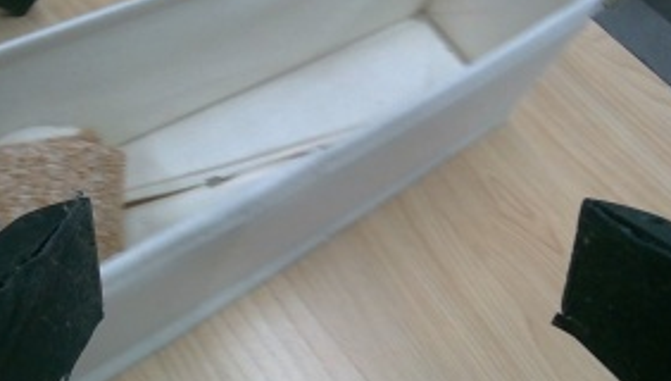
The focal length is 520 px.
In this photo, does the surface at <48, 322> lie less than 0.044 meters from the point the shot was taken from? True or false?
False
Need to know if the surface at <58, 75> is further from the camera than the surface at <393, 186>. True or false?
False
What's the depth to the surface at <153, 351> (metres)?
~0.241 meters
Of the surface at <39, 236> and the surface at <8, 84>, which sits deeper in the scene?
The surface at <8, 84>
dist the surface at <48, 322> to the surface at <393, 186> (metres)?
~0.242 meters
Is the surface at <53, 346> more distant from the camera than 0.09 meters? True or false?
False
